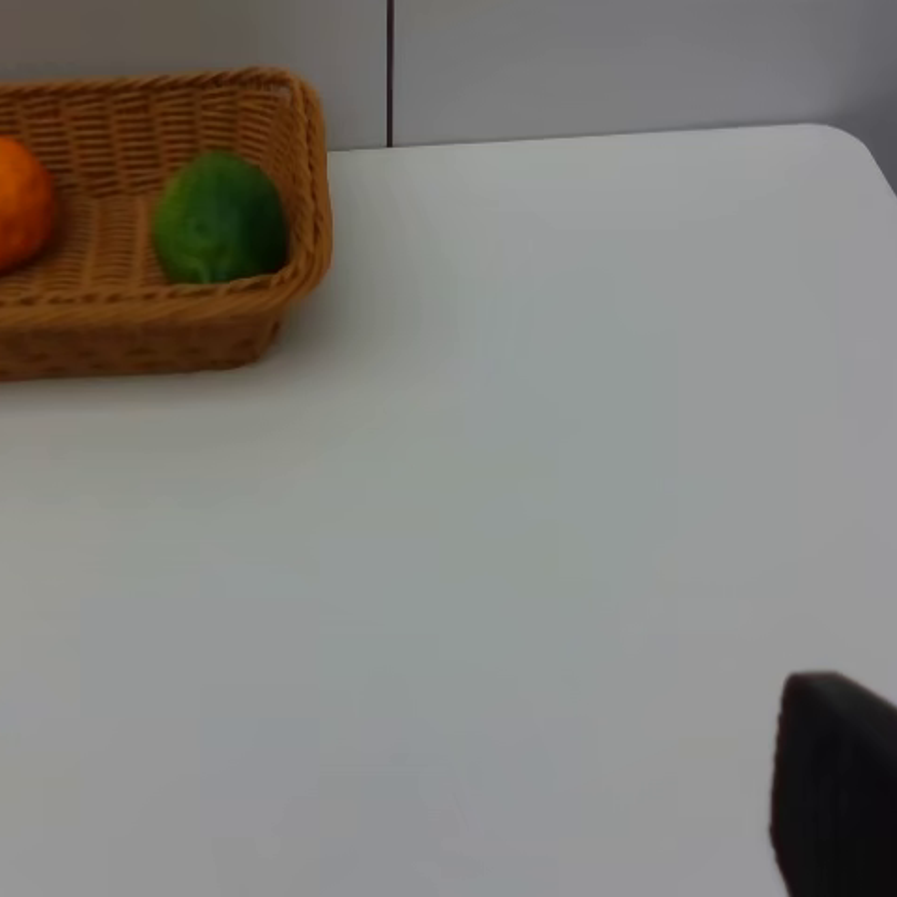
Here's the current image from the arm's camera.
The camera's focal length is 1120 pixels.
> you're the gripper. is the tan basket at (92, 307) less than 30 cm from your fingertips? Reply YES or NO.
NO
